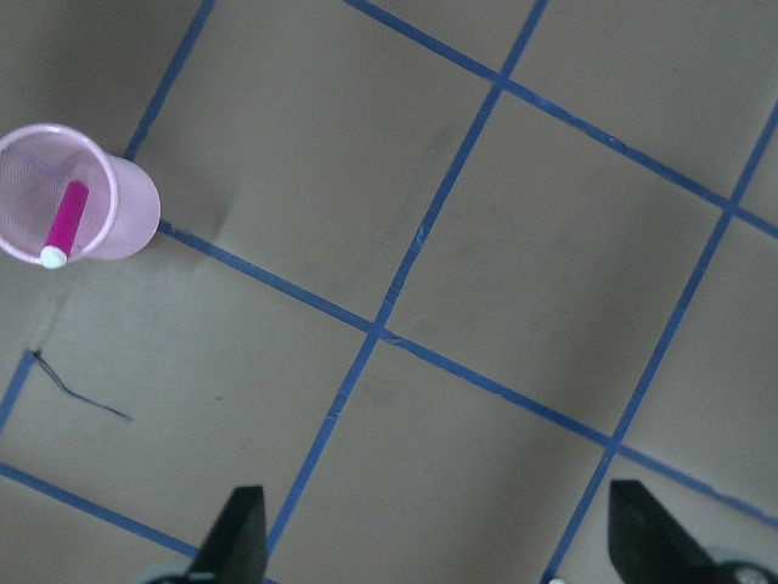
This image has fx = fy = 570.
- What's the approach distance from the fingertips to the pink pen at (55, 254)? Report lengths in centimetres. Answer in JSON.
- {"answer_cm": 21.1}
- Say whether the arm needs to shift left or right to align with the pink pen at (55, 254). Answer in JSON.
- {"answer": "left"}
